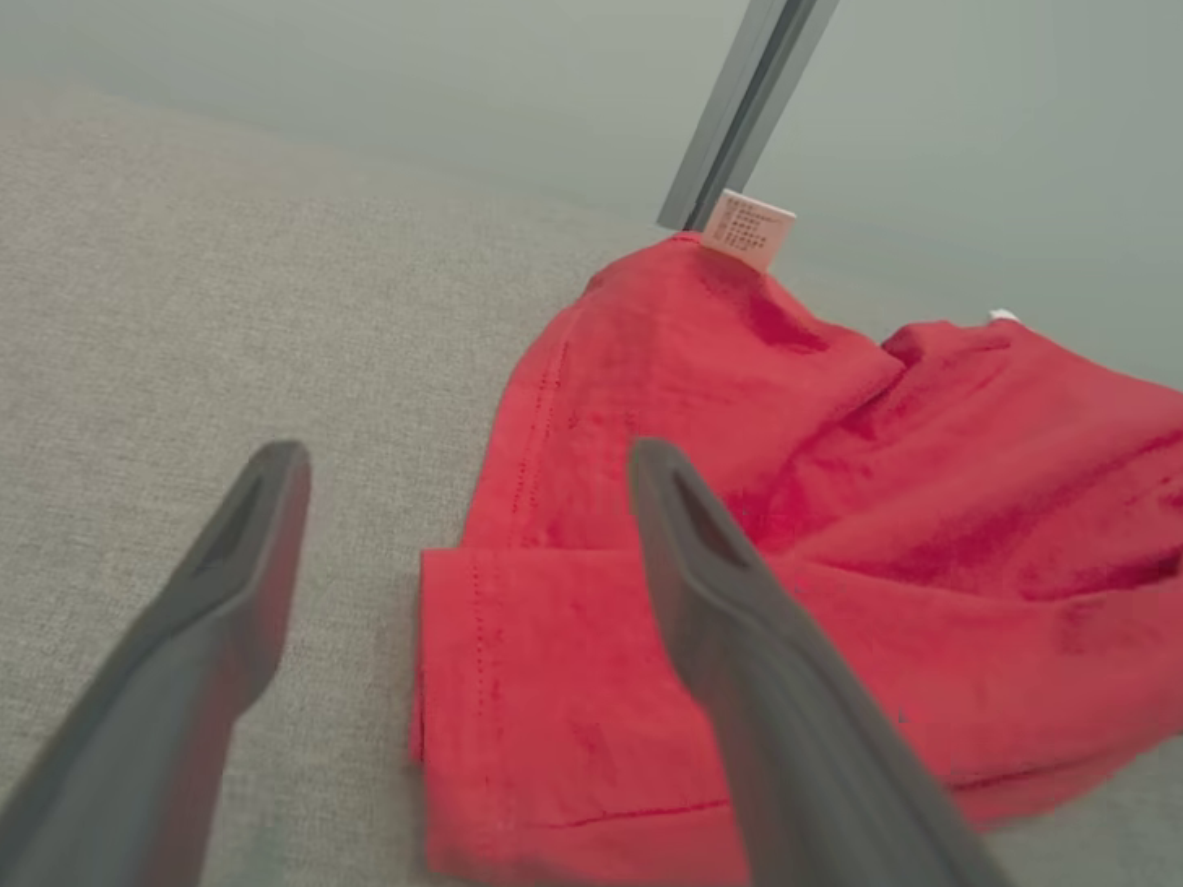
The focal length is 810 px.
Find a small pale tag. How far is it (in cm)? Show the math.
Location: (749, 231)
Opposite edges: (710, 212), (782, 246)
Size in pixels = sqrt((782 - 710)^2 + (246 - 212)^2) = 80 px
Actual size: about 2.8 cm
Distance from the camera = focal length * actual size / size in pixels = 810 * 2.8 / 80 = 28.4 cm
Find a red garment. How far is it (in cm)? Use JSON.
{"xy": [905, 553], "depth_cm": 23.2}
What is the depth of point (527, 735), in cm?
16.3
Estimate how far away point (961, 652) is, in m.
0.189
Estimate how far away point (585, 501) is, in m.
0.229
